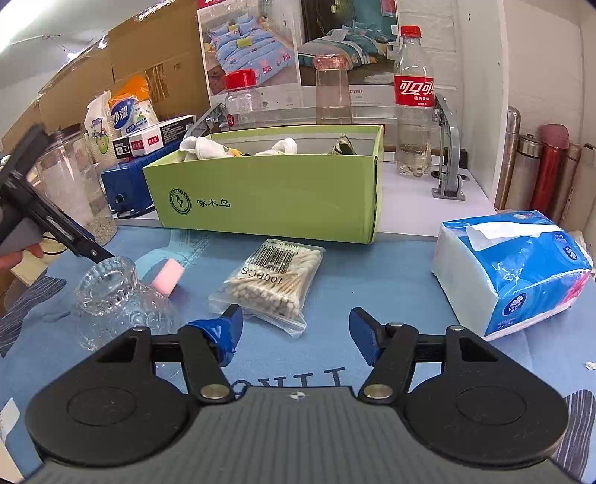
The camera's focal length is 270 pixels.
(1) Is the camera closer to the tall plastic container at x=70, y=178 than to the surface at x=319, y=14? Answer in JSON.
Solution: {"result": true}
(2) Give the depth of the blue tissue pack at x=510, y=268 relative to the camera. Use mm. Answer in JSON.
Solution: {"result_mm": 149}
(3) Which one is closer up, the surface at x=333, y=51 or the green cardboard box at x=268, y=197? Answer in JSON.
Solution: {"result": "green cardboard box at x=268, y=197"}
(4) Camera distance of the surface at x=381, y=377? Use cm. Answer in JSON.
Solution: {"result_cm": 6.1}
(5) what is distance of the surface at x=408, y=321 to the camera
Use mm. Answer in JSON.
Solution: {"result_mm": 203}
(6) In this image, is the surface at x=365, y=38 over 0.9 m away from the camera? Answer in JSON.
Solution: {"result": false}
